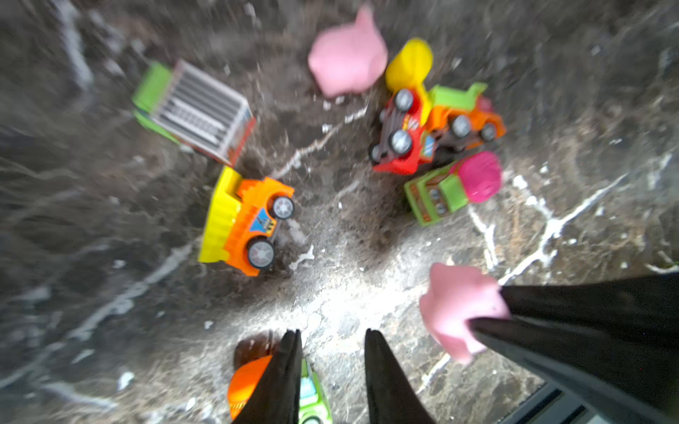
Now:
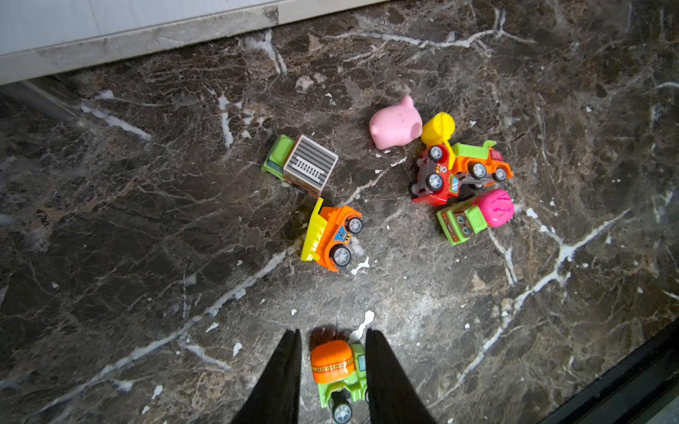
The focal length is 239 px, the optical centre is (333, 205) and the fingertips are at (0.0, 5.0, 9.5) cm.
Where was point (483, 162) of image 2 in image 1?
[469, 114]
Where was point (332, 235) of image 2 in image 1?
[248, 223]
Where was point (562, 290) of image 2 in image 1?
[545, 271]
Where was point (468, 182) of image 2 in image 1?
[446, 143]
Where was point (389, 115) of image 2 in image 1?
[337, 42]
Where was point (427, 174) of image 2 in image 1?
[391, 131]
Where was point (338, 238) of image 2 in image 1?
[257, 227]
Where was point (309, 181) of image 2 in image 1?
[199, 140]
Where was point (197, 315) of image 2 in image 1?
[56, 342]
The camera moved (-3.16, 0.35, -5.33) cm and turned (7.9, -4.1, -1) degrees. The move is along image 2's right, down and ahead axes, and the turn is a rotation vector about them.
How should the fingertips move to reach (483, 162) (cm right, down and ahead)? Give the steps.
In image 1: (469, 114)
Lens distortion: small, but non-square pixels can throw off triangulation
Depth ≈ 19.9 cm
Right of the camera ≈ 12.6 cm
Down from the camera ≈ -3.4 cm
From the fingertips = (right, down, depth) - fingertips = (12.6, -3.4, 19.9) - (0.0, 5.0, 9.5) = (12.6, -8.4, 10.4) cm
Would the fingertips close on that exact spot? no
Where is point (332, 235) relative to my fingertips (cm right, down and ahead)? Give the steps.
In image 1: (248, 223)
Lens distortion: small
With the camera's turn undone = (248, 223) rotated by (-7.9, 4.1, 1) degrees = (265, 255)
Shift in x = 265 - 332 = -67 px
Pixels from centre = 265 - 333 = -68 px
Depth = (focal length · move right - pixels from centre · move ahead) / shift = (239 · (-3.16) - (-68) · (-5.33)) / (-67) = (-755.24 - 362.44) / (-67) = -1117.68 / (-67) = 16.7 cm
Right of the camera = (x - centre x) · depth / focal length = (332 - 333) · 16.7 / 239 = -0.1 cm
Down from the camera = (y - centre y) · depth / focal length = (235 - 205) · 16.7 / 239 = 2.1 cm
From the fingertips = (right, down, depth) - fingertips = (-0.1, 2.1, 16.7) - (0.0, 5.0, 9.5) = (-0.1, -2.9, 7.2) cm
Would the fingertips close on that exact spot? no
